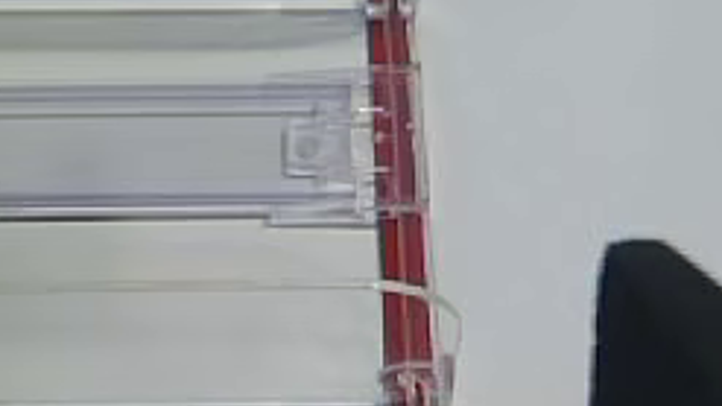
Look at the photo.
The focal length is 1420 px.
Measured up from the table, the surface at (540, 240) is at 0 mm.
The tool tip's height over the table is 171 mm.
